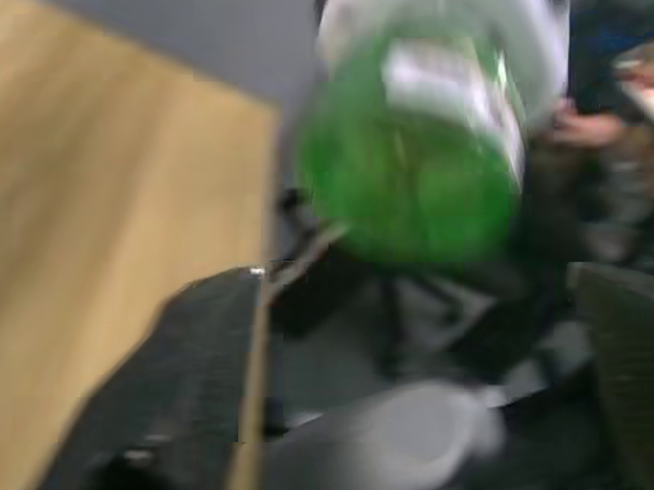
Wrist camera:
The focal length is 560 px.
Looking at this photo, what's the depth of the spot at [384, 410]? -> It's roughly 43.8 centimetres from the lens.
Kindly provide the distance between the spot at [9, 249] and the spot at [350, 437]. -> I get 27.0 centimetres.
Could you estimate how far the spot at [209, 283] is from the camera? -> 9.0 centimetres from the camera.
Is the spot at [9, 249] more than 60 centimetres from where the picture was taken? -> No
